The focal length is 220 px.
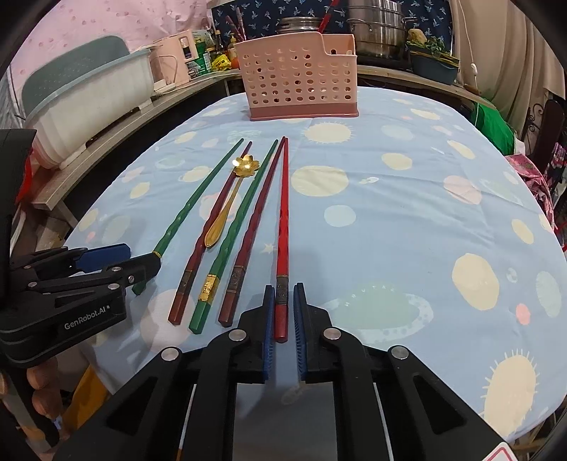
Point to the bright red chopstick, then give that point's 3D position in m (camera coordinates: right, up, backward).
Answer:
(282, 227), at (-0.002, 0.008, -0.163)

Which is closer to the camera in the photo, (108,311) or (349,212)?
(108,311)

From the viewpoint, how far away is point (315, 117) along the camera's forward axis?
30.8 cm

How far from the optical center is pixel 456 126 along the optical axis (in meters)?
0.279

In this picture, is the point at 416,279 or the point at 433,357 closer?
the point at 433,357

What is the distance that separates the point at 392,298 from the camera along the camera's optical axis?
0.117 metres

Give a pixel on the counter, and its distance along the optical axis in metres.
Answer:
[407, 220], 0.153 metres

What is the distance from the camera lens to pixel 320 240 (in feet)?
0.505

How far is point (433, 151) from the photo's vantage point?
21.5 cm

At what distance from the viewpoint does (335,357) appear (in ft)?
0.215

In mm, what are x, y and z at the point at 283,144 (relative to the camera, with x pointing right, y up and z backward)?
(-2, 116, -255)

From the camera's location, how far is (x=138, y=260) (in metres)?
0.131

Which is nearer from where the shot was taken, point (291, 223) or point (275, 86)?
point (291, 223)

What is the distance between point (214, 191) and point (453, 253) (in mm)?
221

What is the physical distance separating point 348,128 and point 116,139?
0.423 meters

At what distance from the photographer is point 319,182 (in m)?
0.197

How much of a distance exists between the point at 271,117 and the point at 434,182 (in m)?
0.267

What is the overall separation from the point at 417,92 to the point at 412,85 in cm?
7.1

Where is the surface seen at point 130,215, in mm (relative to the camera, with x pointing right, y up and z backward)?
(-183, 27, -214)
